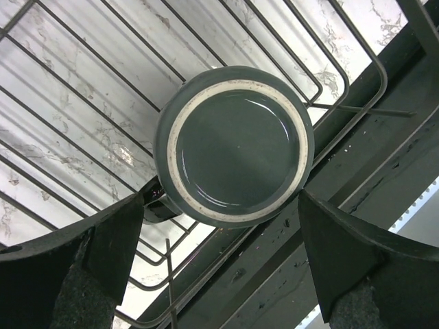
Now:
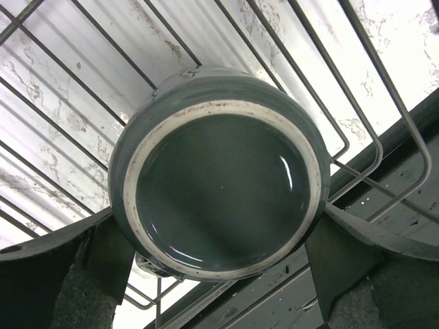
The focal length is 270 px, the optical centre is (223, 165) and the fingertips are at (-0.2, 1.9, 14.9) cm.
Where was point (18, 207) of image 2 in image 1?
[33, 177]
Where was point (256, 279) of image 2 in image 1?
[260, 236]
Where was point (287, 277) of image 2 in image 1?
[288, 232]
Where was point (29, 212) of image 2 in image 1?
[42, 181]
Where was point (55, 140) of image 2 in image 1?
[65, 109]
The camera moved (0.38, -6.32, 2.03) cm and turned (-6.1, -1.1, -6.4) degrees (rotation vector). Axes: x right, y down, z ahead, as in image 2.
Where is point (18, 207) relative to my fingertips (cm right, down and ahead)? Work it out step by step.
In image 1: (33, 177)
Lens distortion: small
Corrected for the turn = (33, 177) rotated by (6.1, 1.1, 6.4) degrees = (41, 127)
Parallax in y = 127 - 207 = -80 px
Pixels from centre = 127 - 165 = -38 px
Depth = (focal length * move down - pixels from centre * move ahead) / parallax = (270 * (-6.32) - (-38) * 2.03) / (-80) = (-1706.4 - (-77.14)) / (-80) = -1629.26 / (-80) = 20.4 cm
Right of the camera: about -15.7 cm
Down from the camera: about 3.2 cm
Offset = (right, down, depth) - fingertips = (-15.7, 3.2, 20.4) - (-0.2, 1.9, 14.9) = (-15.5, 1.3, 5.5) cm
Is that point where the fingertips would close? no
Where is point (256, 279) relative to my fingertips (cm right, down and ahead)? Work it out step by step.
In image 1: (260, 236)
Lens distortion: small
Corrected for the turn = (260, 236) rotated by (6.1, 1.1, 6.4) degrees = (258, 210)
Parallax in y = 210 - 279 = -69 px
Pixels from centre = 210 - 165 = 45 px
Depth = (focal length * move down - pixels from centre * move ahead) / parallax = (270 * (-6.32) - 45 * 2.03) / (-69) = (-1706.4 - 91.35) / (-69) = -1797.75 / (-69) = 26.1 cm
Right of the camera: about 3.3 cm
Down from the camera: about 11.2 cm
Offset = (right, down, depth) - fingertips = (3.3, 11.2, 26.1) - (-0.2, 1.9, 14.9) = (3.5, 9.3, 11.2) cm
Is that point where the fingertips would close? no
